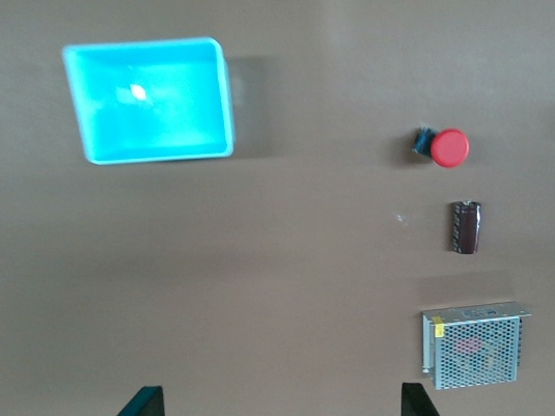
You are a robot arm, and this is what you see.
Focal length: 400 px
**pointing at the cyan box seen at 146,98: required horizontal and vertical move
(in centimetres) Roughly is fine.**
18 cm to the left, 20 cm up.

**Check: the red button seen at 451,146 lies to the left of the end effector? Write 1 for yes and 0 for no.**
0

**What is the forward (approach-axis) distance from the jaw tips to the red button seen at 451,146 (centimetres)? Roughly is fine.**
Approximately 25 cm.

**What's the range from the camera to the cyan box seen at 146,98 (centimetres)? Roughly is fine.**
Approximately 45 cm.

